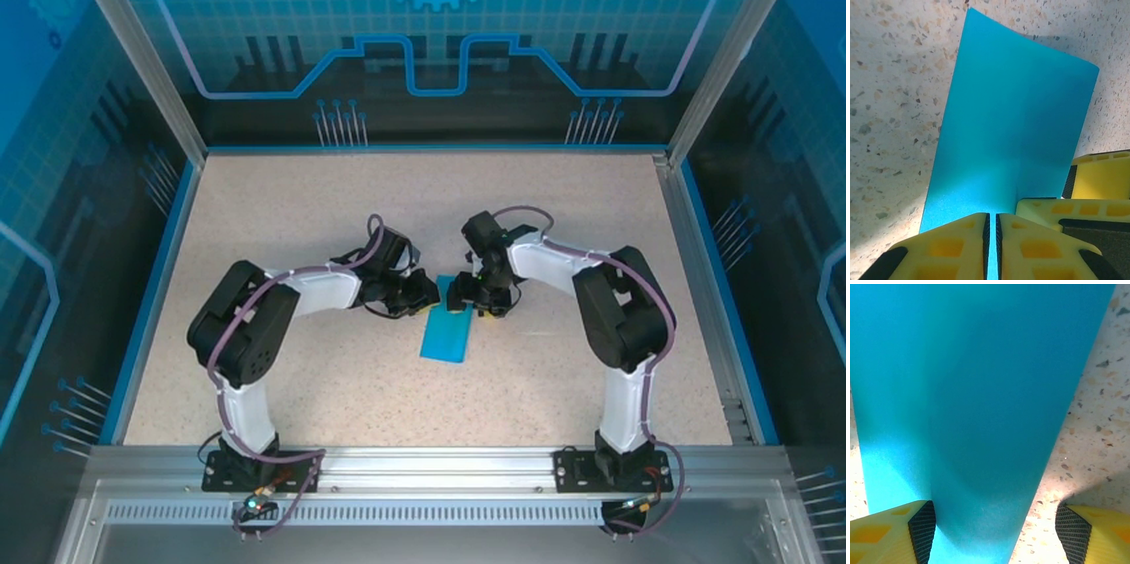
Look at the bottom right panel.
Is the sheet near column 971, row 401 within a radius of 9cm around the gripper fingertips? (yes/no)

yes

